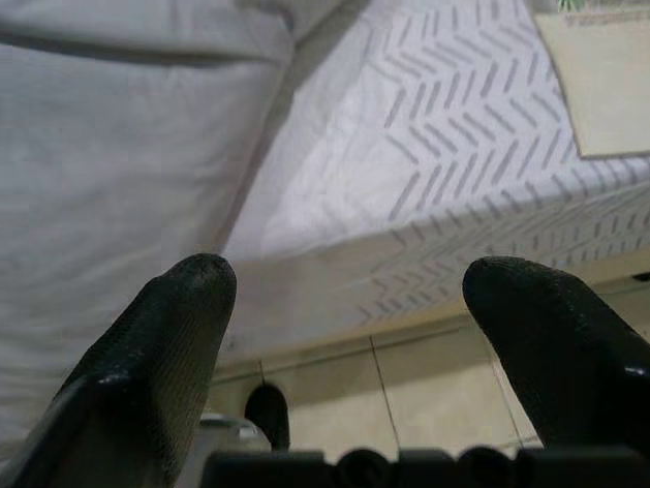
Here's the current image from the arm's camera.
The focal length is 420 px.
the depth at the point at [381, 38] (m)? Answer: 0.347 metres.
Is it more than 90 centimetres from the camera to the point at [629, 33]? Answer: No.
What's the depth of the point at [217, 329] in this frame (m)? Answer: 0.093 metres.
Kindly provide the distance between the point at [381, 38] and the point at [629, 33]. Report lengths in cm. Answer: 21.8 centimetres.
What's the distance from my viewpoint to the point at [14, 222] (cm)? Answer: 22.0 centimetres.
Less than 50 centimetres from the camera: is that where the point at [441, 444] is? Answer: No.
